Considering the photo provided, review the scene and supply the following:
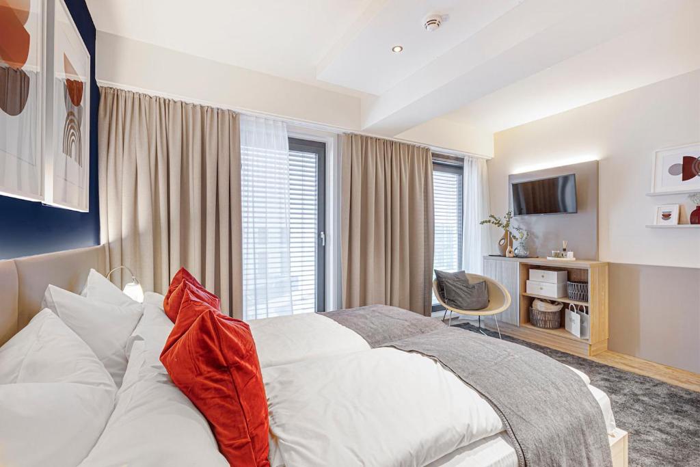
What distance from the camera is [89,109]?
6.75 ft

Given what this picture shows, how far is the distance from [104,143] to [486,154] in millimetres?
4366

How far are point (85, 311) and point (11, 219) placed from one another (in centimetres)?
38

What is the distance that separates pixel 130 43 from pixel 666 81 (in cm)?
467

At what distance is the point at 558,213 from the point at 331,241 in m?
2.70

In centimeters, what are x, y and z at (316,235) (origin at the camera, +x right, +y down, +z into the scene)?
(-37, 2, 352)

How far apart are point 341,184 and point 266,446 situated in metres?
2.81

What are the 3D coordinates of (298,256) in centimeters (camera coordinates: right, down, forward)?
(-55, 24, 342)

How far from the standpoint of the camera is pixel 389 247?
12.1 ft

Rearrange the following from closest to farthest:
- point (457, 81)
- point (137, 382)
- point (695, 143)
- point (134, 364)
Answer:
point (137, 382), point (134, 364), point (457, 81), point (695, 143)

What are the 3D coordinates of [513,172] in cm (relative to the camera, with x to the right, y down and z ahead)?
(223, -83, 437)

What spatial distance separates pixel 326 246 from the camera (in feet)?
11.7

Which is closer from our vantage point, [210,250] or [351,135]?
[210,250]

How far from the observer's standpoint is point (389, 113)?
3.11 m

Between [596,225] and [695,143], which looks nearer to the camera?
[695,143]

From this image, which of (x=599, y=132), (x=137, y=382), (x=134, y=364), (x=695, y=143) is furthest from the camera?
(x=599, y=132)

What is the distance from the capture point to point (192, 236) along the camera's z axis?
269 centimetres

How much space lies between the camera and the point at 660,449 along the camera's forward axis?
184cm

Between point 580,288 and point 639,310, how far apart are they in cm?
54

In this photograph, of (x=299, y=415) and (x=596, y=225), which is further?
(x=596, y=225)

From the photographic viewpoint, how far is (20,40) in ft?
3.32

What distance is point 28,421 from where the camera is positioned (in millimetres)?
517

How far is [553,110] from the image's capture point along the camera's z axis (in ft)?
12.4
